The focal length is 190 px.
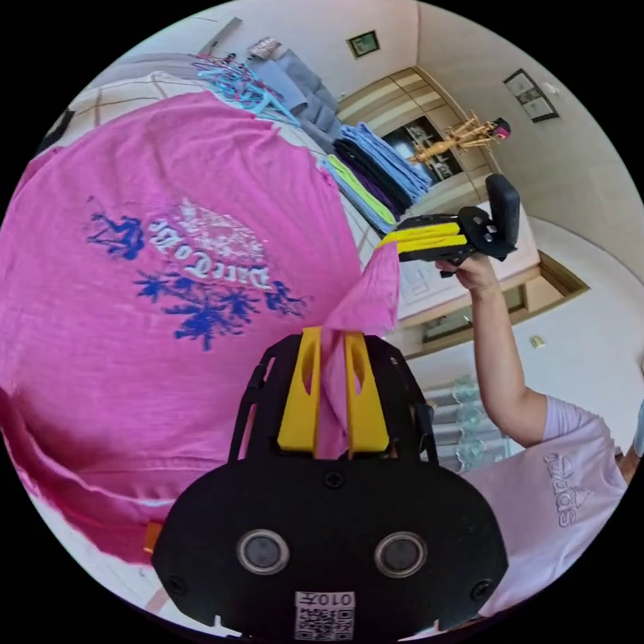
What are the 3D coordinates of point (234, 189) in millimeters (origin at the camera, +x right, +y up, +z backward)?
(-136, 206, -242)

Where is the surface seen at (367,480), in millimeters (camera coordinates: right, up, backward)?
(13, -45, -43)

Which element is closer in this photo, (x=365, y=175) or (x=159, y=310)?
(x=159, y=310)

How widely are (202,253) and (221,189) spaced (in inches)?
5.20

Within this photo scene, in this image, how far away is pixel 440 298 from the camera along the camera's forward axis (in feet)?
8.374

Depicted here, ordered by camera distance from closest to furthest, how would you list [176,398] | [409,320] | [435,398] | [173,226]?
1. [176,398]
2. [173,226]
3. [435,398]
4. [409,320]

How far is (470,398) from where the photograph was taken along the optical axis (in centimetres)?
108.9

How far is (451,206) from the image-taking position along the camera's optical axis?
3.102 metres

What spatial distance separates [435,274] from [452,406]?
1905 millimetres

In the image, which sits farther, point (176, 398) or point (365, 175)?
point (365, 175)

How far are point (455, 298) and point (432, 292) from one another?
378 millimetres

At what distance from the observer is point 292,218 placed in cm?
33.3

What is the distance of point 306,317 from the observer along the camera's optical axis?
25.9 centimetres

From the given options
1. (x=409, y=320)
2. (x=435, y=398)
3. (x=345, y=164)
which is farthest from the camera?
(x=409, y=320)

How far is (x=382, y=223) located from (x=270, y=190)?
2.042 feet

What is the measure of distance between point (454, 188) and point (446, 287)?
252.1cm

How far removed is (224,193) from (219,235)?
90 mm

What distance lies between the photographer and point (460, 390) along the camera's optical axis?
1.174 meters

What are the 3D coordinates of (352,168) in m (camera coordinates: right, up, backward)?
(0.122, 0.635, -0.646)

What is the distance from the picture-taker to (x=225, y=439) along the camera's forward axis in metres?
0.126

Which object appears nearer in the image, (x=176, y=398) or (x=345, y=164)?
(x=176, y=398)

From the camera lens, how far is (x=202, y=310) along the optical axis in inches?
6.13

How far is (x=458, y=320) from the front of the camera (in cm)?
399.1
